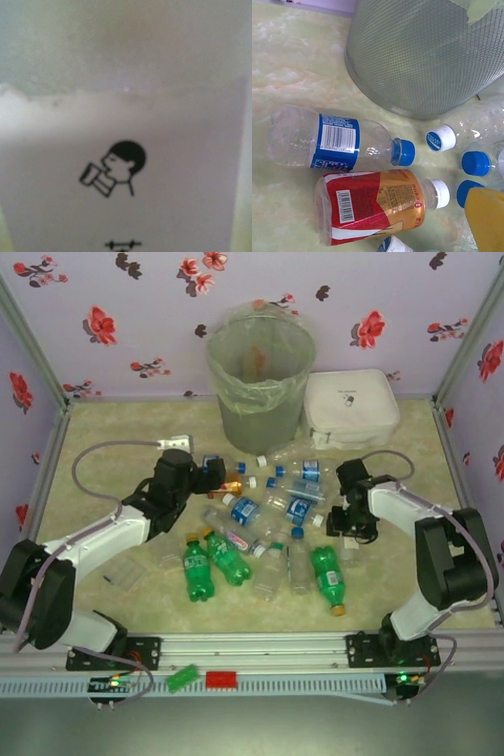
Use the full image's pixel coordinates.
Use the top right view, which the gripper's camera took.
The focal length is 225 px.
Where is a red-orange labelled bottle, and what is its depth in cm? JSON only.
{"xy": [374, 206], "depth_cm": 18.8}
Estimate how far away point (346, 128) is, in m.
0.22
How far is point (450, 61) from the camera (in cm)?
22.3
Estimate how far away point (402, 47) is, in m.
0.23
